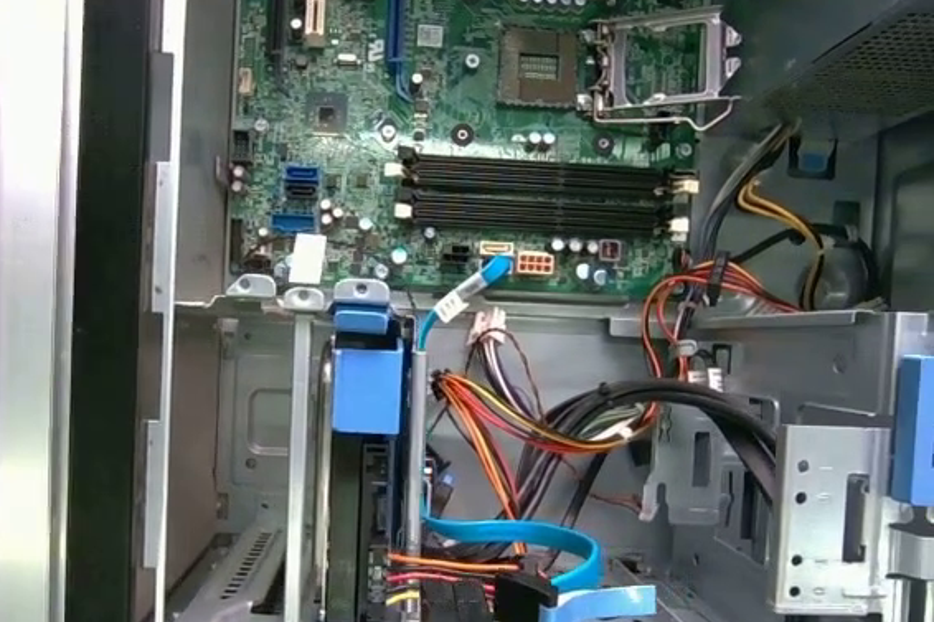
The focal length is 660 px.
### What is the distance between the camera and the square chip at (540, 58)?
Approximately 34.5 centimeters

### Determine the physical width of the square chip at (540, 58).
Approximately 4.0 centimeters

